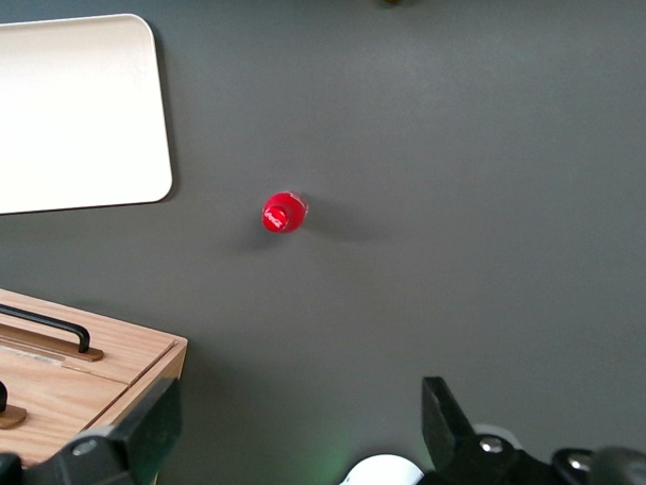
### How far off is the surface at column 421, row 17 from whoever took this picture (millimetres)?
It's roughly 574 mm from the lens.

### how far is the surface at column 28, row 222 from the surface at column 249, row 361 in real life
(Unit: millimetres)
Just about 397 mm.

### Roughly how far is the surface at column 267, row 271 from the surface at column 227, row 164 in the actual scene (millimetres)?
It's about 170 mm.

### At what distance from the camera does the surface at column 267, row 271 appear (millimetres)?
Close to 625 mm.

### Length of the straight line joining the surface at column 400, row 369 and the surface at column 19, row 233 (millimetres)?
roughly 623 mm

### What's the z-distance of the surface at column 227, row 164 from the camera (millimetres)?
About 603 mm.

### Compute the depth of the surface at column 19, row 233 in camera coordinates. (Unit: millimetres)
Maybe 618 mm.

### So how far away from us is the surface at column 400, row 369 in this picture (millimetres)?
Its depth is about 645 mm.

